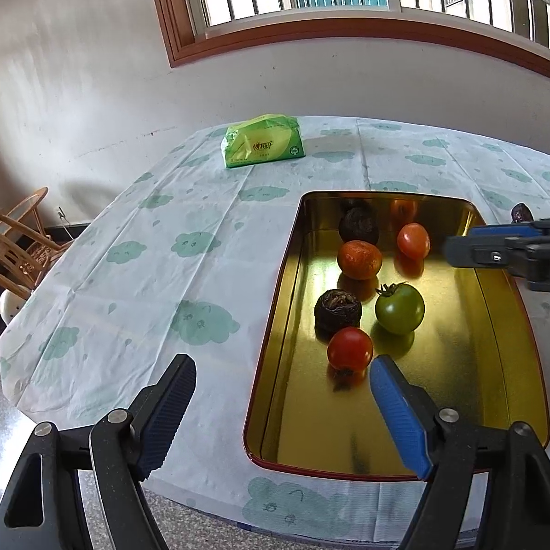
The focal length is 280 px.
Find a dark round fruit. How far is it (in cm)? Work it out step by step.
Location: (338, 309)
Edges: (314, 312), (361, 312)
Span in pixels = 361 − 314 = 47 px
Physical span ≈ 3.5 cm
Distance = focal length × physical span ÷ span in pixels = 280 × 3.5 ÷ 47 = 20.9 cm
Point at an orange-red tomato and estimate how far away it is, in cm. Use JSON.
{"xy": [413, 240], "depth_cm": 23.4}
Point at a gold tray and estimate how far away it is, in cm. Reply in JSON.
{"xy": [496, 366], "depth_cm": 16.6}
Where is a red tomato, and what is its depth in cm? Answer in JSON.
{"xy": [350, 349], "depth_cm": 17.5}
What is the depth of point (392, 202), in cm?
25.2
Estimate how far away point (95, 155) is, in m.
1.092
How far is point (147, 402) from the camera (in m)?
0.079
